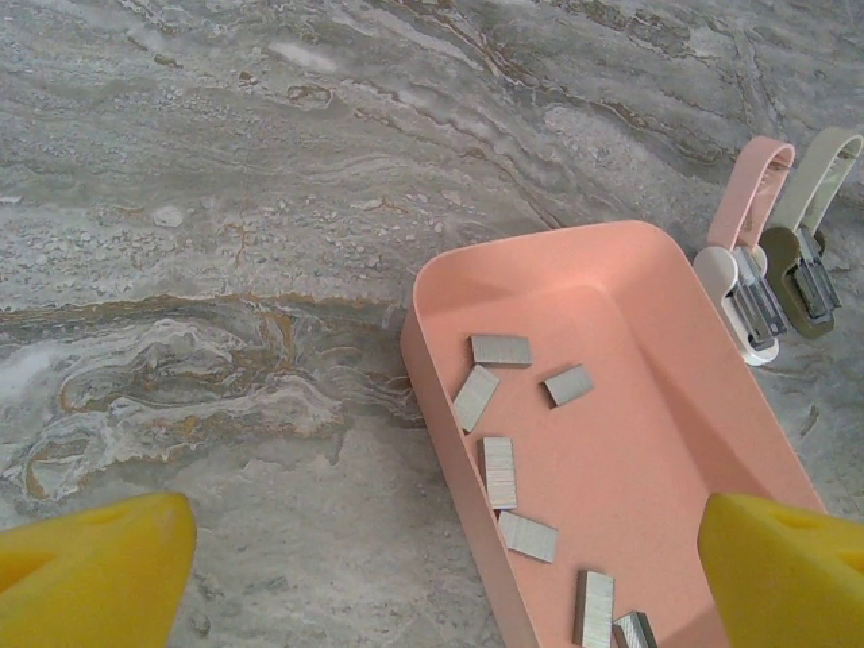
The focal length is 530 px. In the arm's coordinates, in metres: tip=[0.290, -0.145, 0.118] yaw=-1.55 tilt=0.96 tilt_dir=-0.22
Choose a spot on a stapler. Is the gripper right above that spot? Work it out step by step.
Stapler: pixel (745, 277)
Going straight down, the gripper lands at: (350, 557)
Offset right in the picture: about 0.194 m
Offset up in the picture: about 0.137 m
Picture right, in the arm's axes = (cos(yaw), sin(yaw)) = (cos(-1.55), sin(-1.55)) = (0.021, -1.000)
Picture up, in the arm's axes = (-sin(yaw), cos(yaw)) = (1.000, 0.021)
Move = offset right * picture right + offset up * picture up = 0.194 * (0.021, -1.000) + 0.137 * (1.000, 0.021) = (0.141, -0.191) m
Goal = tip + move = (0.290, -0.145) + (0.141, -0.191) = (0.431, -0.336) m
Distance to move = sqrt(0.141^2 + (-0.191)^2) = 0.237 m
Lined up (within 0.02 m)? 0.237 >= 0.02, so no
